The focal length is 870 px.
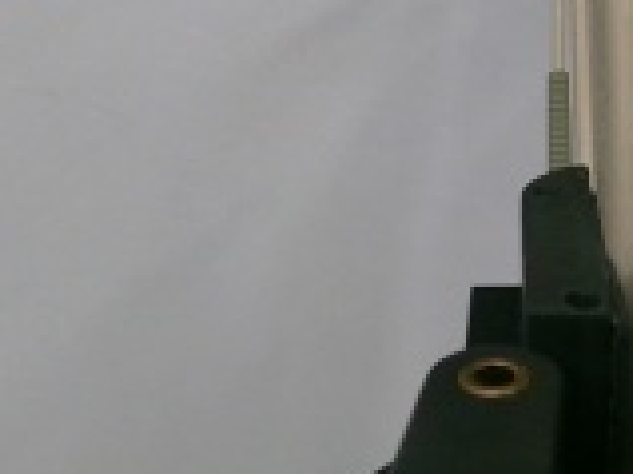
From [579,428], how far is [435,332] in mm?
213

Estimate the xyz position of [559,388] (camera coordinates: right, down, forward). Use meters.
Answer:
(0.020, 0.012, 0.068)

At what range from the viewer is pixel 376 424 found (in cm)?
27.4

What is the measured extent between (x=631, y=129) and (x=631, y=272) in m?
0.01

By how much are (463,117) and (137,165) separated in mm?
130

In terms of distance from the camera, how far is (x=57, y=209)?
0.36m

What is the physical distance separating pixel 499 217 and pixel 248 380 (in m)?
0.10

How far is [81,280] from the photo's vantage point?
333 mm

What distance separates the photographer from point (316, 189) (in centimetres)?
33.9

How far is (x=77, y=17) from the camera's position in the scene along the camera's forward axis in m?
0.43

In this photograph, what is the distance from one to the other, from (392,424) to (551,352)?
20.3 centimetres

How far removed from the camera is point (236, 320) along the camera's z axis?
30.9 centimetres

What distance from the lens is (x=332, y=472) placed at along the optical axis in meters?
0.27

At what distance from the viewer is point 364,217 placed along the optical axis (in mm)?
326

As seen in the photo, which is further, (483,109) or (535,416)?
(483,109)

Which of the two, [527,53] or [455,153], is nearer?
[455,153]

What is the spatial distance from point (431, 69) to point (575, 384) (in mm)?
308

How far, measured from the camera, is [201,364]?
301 mm

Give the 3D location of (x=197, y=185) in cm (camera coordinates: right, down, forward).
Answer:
(-4.4, -2.0, 35.2)

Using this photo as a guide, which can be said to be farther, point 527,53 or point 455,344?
point 527,53

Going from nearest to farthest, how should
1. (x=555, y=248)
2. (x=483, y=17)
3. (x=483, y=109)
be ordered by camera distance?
(x=555, y=248)
(x=483, y=109)
(x=483, y=17)

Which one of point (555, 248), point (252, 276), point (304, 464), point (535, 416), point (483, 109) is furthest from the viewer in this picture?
point (483, 109)

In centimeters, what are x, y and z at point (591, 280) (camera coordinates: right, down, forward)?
(2.6, 0.4, 7.9)
